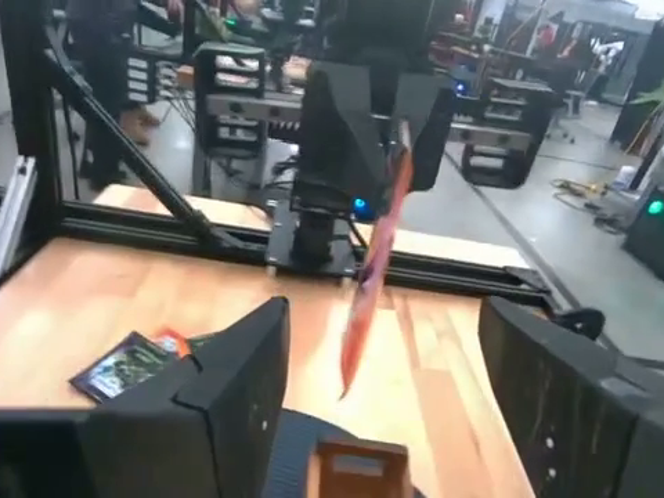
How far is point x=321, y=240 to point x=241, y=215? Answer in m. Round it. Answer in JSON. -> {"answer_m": 0.19}
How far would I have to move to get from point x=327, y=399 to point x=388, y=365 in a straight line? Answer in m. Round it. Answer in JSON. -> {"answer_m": 0.09}
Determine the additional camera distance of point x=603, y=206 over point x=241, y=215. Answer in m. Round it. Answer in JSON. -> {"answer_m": 3.17}
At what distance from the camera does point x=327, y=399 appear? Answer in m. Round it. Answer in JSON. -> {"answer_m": 0.46}
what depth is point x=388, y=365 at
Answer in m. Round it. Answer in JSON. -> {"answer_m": 0.52}
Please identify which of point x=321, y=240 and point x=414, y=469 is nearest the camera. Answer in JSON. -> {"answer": "point x=414, y=469"}
